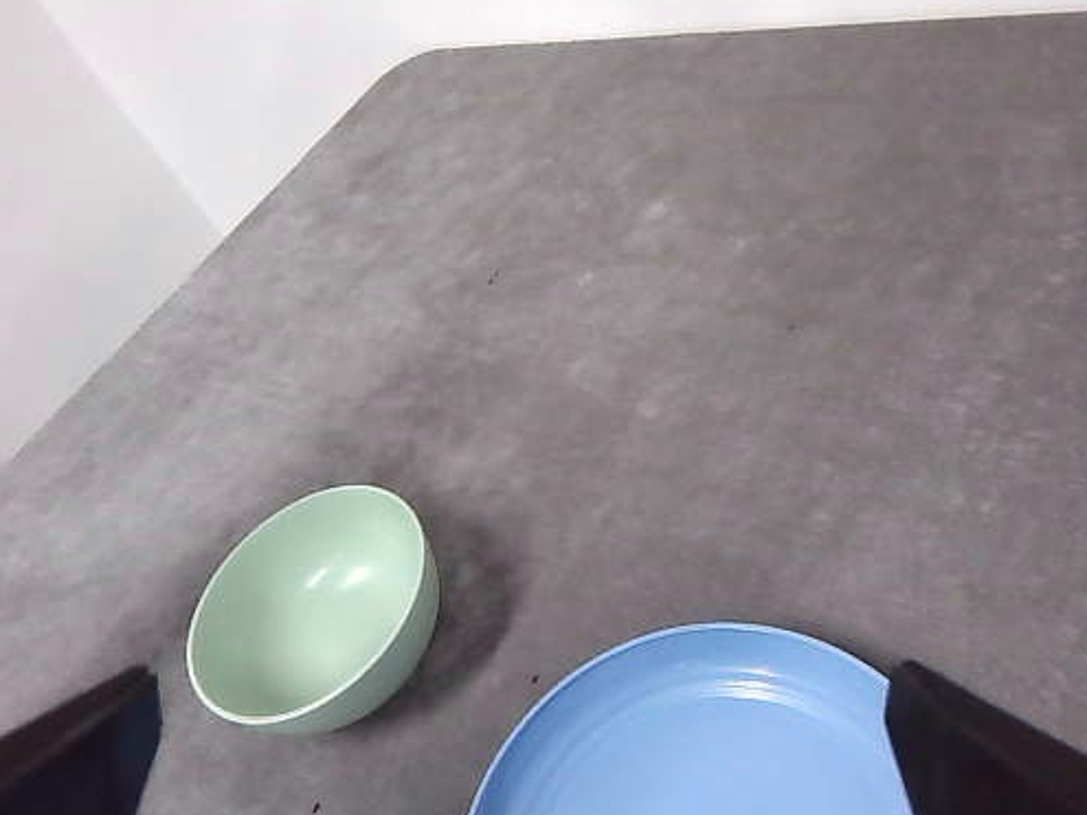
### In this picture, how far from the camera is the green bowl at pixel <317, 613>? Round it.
56 centimeters.

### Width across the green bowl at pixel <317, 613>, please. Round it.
13 centimeters.

